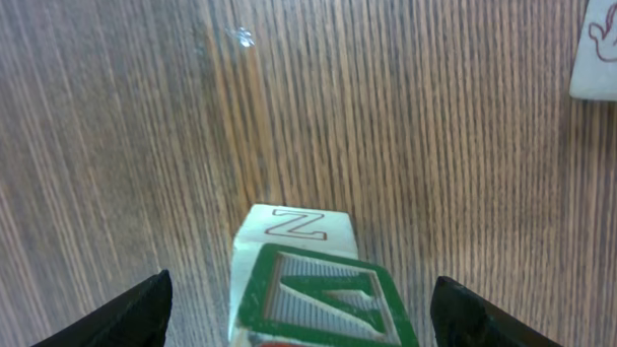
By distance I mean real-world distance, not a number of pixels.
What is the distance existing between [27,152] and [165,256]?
0.057 metres

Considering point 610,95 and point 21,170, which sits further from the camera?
point 21,170

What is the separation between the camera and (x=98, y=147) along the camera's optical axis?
10.5cm

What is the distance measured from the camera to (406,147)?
0.102 m

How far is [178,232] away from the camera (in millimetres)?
112

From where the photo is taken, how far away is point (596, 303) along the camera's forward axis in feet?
0.372

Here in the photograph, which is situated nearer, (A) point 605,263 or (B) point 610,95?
(B) point 610,95

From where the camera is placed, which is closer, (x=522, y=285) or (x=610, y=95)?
(x=610, y=95)

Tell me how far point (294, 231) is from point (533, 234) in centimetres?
8.0

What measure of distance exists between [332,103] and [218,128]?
36 mm

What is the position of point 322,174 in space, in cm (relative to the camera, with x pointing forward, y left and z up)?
(10.5, -0.4, 0.0)

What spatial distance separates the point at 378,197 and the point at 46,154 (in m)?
0.110

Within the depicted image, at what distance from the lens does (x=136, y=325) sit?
0.075 metres

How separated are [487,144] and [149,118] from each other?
10.6cm

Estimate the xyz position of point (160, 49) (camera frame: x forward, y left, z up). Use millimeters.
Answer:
(97, 45, 37)

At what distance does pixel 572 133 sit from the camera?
0.100 metres

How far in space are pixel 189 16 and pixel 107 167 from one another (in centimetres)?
5.6

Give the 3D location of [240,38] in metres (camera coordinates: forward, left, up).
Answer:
(0.096, 0.020, 0.040)

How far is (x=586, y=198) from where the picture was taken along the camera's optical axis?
0.343 feet

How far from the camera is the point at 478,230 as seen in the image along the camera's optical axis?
108 millimetres

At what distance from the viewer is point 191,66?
9.9 centimetres
